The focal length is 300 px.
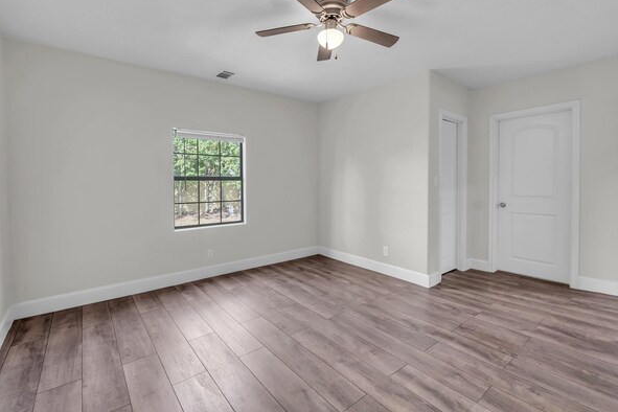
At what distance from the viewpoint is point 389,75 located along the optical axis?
3612mm

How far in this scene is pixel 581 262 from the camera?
129 inches

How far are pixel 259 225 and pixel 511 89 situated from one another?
378cm

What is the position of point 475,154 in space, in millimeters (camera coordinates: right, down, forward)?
(2321, -719, 4132)

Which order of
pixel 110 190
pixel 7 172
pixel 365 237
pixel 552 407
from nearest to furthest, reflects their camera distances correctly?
pixel 552 407 → pixel 7 172 → pixel 110 190 → pixel 365 237

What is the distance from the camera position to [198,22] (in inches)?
96.3

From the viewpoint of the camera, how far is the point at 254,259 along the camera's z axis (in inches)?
172

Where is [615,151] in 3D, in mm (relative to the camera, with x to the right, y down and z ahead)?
(3199, -571, 3054)

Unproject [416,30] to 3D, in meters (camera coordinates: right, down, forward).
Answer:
(0.91, -1.47, 2.52)

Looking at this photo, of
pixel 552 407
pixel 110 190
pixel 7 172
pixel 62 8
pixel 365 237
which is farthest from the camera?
pixel 365 237

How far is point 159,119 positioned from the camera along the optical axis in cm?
352

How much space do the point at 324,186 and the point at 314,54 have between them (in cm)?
231

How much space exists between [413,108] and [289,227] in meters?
2.47

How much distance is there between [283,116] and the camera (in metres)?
4.62

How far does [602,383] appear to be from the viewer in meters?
1.76

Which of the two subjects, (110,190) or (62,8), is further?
(110,190)

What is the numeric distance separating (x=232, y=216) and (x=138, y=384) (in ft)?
8.45

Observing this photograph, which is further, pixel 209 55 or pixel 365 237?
pixel 365 237

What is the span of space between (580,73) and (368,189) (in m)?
2.67

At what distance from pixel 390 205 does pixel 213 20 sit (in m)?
2.80

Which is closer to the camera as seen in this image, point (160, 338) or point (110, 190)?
point (160, 338)

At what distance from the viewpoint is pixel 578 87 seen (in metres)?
3.26

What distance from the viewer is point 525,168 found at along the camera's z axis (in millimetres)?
3783
